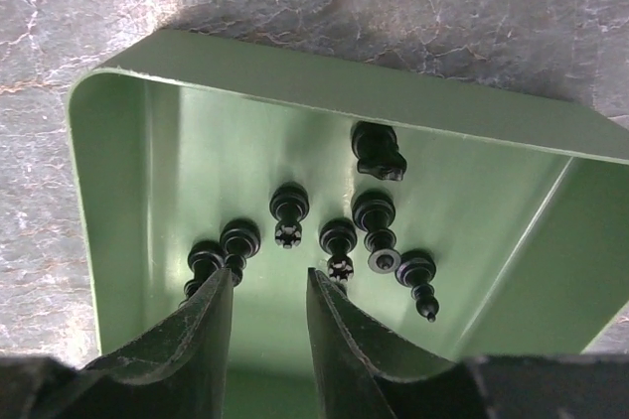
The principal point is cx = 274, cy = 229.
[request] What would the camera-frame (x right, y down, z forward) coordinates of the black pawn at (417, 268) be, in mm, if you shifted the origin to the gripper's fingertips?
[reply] (69, 1, 51)
